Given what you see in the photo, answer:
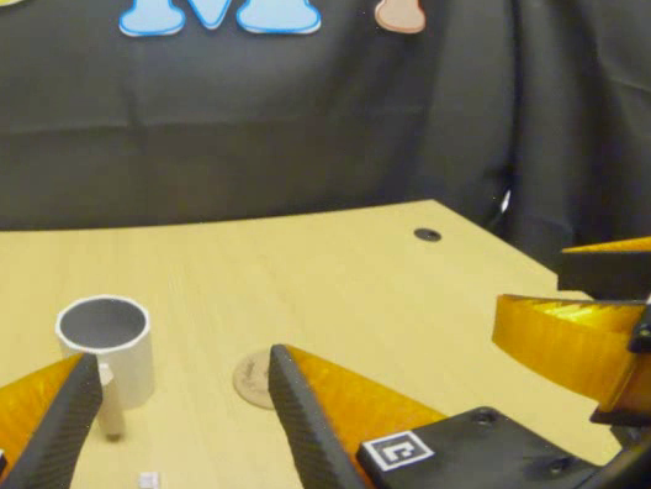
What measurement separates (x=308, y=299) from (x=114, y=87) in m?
0.549

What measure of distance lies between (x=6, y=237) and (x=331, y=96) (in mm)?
716

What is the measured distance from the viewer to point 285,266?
0.612m

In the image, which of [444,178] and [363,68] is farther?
[444,178]

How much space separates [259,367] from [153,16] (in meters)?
0.683

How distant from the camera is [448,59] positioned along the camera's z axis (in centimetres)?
84.4

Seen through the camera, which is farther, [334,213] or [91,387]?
[334,213]

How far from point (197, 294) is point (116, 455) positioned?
0.923 feet

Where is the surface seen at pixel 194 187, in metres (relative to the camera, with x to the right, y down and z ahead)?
(-0.262, -0.130, 0.751)

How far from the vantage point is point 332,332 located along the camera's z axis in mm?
488

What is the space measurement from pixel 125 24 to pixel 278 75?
32.2cm

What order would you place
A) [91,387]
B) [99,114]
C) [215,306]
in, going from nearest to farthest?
[91,387] → [215,306] → [99,114]

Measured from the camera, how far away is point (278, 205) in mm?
847

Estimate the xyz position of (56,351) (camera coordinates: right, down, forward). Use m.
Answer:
(-0.284, 0.153, 0.356)

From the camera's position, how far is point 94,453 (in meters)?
0.266

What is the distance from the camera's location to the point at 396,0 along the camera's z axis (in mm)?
708

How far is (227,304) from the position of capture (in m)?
0.507

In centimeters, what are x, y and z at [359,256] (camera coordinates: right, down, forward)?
(5.8, 2.3, 66.8)

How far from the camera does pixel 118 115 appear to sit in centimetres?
62.2

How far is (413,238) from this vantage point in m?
0.755

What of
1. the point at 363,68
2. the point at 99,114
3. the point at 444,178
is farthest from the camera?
the point at 444,178

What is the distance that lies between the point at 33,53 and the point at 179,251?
0.510 meters

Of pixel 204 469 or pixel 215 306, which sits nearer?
pixel 204 469
